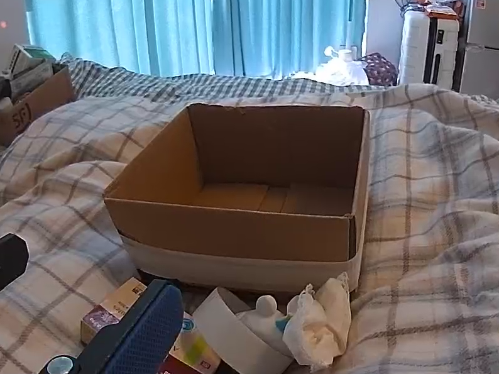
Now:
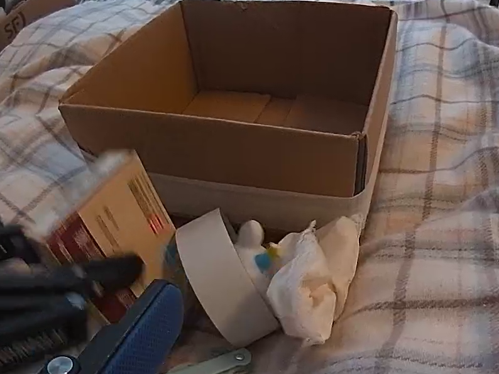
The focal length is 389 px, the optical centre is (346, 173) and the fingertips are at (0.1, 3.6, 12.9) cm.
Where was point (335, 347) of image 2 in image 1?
[348, 367]
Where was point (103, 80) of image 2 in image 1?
[133, 178]
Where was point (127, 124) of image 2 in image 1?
[158, 214]
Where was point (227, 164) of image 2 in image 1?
[249, 243]
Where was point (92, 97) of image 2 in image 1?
[127, 192]
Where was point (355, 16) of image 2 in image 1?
[335, 116]
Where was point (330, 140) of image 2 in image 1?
[326, 221]
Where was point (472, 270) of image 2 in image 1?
[443, 306]
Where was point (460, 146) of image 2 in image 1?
[429, 214]
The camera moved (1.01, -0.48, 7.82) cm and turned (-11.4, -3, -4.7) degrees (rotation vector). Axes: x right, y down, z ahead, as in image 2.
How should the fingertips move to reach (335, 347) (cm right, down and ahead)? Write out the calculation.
Same point in image 1: (348, 367)
Lens distortion: too large to triangulate
Depth ≈ 17.1 cm
Right of the camera ≈ -0.5 cm
Down from the camera ≈ 8.3 cm
Offset = (right, down, depth) - fingertips = (-0.5, 8.3, 17.1) - (0.1, 3.6, 12.9) = (-0.6, 4.7, 4.2) cm
Would closing now pinch that exact spot? no
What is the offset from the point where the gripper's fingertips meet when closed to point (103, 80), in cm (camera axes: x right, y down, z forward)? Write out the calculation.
Same point in image 1: (133, 178)
Lens distortion: too large to triangulate
Depth ≈ 25.8 cm
Right of the camera ≈ -19.3 cm
Down from the camera ≈ -7.4 cm
Offset = (right, down, depth) - fingertips = (-19.3, -7.4, 25.8) - (0.1, 3.6, 12.9) = (-19.4, -11.0, 12.9) cm
Would closing now pinch that exact spot? no
